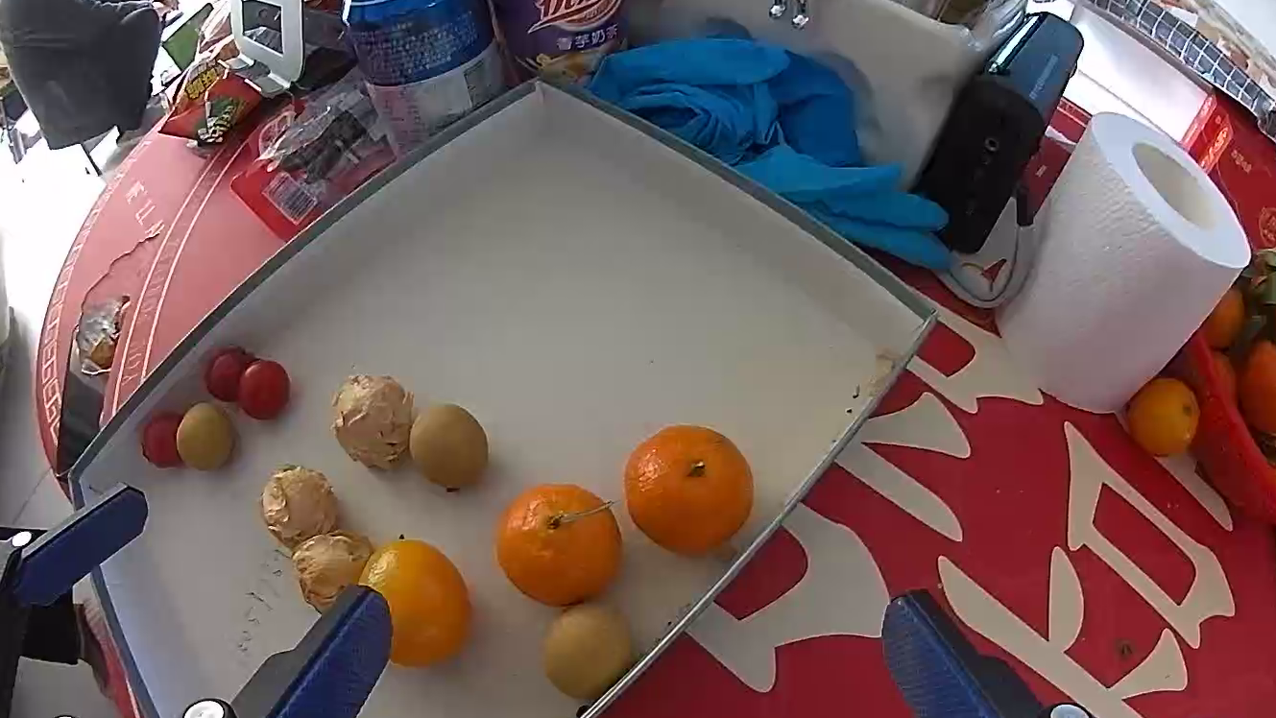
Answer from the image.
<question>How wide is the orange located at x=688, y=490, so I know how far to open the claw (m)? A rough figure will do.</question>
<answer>0.04 meters</answer>
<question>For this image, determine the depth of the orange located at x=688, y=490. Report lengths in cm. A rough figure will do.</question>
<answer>16 centimeters</answer>
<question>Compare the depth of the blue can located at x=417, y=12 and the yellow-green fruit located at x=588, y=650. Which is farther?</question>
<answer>the blue can</answer>
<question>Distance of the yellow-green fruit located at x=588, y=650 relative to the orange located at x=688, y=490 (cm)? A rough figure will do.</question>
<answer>5 centimeters</answer>
